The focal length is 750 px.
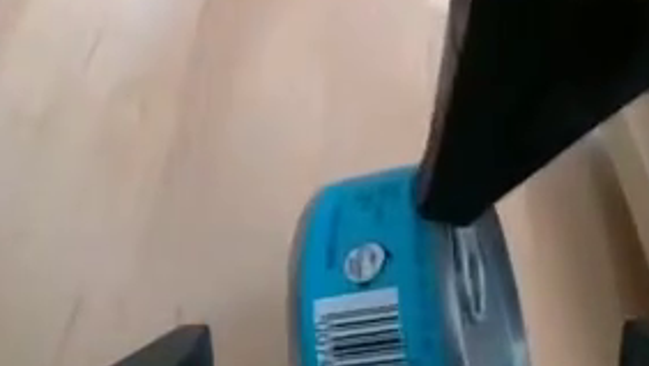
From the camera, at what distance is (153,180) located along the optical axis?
0.649ft

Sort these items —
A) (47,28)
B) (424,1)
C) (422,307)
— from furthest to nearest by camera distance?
(424,1) > (47,28) > (422,307)

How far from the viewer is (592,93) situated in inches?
4.48

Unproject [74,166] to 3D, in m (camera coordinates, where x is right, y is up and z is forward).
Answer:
(-0.062, 0.004, 0.186)

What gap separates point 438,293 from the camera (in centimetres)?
12.8

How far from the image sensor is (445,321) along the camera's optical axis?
0.416ft

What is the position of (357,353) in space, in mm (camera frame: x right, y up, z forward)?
(6, -30, 129)

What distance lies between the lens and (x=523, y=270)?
10.48 inches

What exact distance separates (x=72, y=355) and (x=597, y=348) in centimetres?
18.7

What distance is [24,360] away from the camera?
0.153 metres

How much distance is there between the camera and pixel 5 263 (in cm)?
16.3

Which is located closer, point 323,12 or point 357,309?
point 357,309

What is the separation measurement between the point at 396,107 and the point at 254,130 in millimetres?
68

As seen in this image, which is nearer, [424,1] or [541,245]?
[541,245]

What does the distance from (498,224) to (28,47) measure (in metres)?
0.129

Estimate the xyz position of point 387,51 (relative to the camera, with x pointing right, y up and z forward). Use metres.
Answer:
(0.025, 0.051, 0.295)

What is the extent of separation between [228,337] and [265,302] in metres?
0.016

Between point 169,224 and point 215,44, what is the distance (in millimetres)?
73

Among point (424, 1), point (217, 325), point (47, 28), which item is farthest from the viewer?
point (424, 1)

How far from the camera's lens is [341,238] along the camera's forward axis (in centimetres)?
14.0

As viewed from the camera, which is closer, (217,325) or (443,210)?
(443,210)

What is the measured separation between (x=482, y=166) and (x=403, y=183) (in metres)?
0.022

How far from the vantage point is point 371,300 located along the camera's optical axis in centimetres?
13.1
